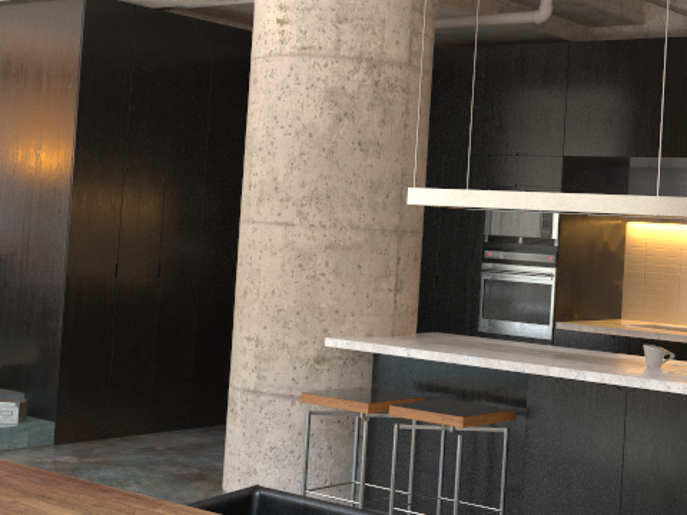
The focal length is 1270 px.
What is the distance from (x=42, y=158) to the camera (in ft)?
29.3

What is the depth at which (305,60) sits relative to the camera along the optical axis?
7.12m

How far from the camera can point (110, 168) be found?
29.3 feet

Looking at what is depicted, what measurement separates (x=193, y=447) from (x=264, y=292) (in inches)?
81.2

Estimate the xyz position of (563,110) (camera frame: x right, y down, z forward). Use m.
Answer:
(1.61, -1.08, 9.20)

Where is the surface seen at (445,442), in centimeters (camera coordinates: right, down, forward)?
(55, 99, 685)

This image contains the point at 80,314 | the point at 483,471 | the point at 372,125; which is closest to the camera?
the point at 483,471

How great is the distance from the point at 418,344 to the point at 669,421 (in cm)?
167

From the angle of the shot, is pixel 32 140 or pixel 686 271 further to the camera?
pixel 686 271

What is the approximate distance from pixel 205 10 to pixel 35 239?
2265 mm

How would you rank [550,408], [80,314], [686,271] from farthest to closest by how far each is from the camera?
[686,271] > [80,314] > [550,408]

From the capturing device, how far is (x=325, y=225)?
7.10 m

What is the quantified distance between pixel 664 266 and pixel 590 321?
2.52ft

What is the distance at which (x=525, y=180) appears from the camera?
941 cm

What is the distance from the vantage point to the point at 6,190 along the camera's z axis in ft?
30.1

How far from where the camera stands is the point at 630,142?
8819 millimetres

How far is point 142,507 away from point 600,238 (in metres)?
6.61

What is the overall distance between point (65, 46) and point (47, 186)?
957mm

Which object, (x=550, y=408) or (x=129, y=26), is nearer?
(x=550, y=408)

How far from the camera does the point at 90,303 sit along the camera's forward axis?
29.2ft

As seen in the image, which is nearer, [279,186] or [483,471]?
[483,471]

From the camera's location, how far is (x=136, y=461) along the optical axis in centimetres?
830

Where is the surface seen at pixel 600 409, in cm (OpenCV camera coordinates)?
(119, 71, 584)
